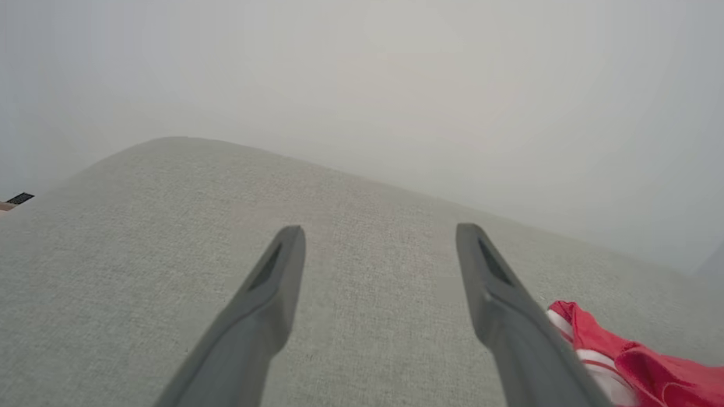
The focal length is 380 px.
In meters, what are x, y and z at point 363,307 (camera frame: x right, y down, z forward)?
(0.002, 0.075, 0.286)

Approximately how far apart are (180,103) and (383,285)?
0.549 metres

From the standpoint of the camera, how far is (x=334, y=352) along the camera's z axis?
252mm

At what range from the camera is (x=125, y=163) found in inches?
15.97

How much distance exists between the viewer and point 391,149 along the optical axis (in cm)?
65.9

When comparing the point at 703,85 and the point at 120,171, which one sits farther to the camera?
the point at 703,85

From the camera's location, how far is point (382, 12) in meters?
0.544

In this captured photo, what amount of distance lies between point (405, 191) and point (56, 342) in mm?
338

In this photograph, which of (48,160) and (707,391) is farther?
(48,160)

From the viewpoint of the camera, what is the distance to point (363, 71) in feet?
1.958

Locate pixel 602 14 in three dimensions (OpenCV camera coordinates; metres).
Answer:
(0.343, -0.270, 0.502)

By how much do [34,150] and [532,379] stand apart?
0.988 m

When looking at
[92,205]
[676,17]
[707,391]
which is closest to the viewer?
[707,391]

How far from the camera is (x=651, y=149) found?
0.605 meters

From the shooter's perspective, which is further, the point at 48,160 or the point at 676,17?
the point at 48,160

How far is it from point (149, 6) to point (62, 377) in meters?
0.578

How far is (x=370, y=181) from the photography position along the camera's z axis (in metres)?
0.466

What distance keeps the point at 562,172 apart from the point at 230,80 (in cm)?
59.0

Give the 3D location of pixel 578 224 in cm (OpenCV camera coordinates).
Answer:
(40.4, 3.9, 69.5)

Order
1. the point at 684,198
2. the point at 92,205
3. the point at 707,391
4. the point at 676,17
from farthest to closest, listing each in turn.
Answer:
the point at 684,198
the point at 676,17
the point at 92,205
the point at 707,391

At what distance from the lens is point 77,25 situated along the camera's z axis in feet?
2.034

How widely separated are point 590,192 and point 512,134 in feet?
0.618

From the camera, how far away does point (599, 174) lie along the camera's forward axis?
0.639m
